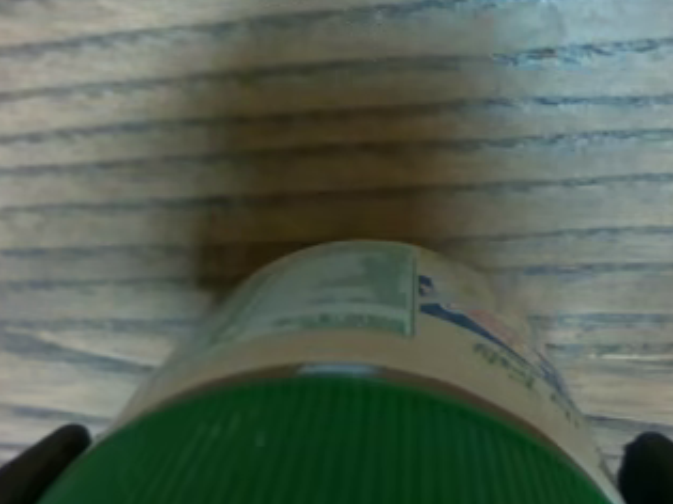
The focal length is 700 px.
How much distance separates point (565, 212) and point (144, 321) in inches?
3.08

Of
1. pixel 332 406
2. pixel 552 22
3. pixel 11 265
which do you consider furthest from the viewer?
pixel 11 265

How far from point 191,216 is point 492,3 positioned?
0.064 m

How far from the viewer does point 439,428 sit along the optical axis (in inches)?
2.60

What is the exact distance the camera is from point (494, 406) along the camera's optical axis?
72 millimetres

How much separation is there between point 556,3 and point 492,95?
0.018 metres

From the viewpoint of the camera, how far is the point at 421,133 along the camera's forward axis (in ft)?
0.384

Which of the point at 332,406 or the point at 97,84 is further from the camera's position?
the point at 97,84

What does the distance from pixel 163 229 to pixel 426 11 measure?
0.196 ft

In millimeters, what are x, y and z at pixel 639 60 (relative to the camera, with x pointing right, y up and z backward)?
(51, 32, -111)

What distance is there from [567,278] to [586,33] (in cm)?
4.2

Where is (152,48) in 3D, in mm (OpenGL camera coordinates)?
(-31, 35, -119)

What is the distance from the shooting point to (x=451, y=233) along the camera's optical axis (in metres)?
0.120

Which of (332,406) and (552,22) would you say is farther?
(552,22)

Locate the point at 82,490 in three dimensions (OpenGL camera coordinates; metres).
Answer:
(-0.023, -0.022, -0.066)

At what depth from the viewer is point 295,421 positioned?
6.6 centimetres

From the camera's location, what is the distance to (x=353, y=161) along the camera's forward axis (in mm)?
119

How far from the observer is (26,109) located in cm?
12.4

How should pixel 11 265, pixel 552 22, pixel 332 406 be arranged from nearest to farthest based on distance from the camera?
1. pixel 332 406
2. pixel 552 22
3. pixel 11 265

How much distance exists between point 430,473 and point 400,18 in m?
0.078

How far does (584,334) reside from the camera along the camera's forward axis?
12.2 cm

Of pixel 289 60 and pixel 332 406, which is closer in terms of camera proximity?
pixel 332 406

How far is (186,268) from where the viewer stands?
127 mm
